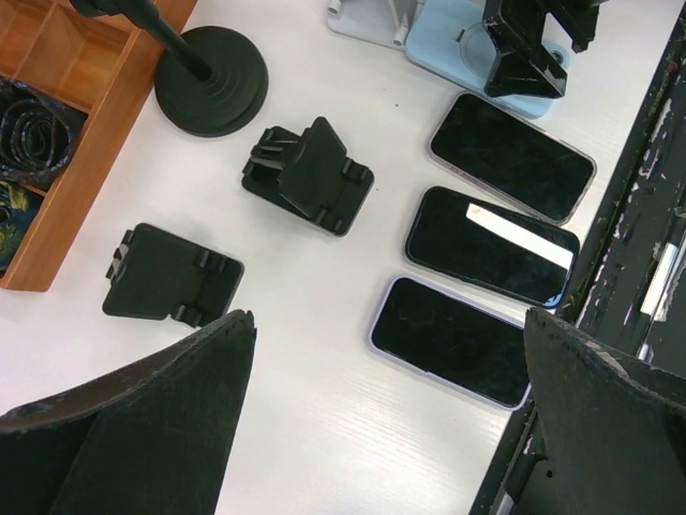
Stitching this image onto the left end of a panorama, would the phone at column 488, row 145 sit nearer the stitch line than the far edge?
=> Yes.
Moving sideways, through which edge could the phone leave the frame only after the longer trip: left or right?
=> Left.
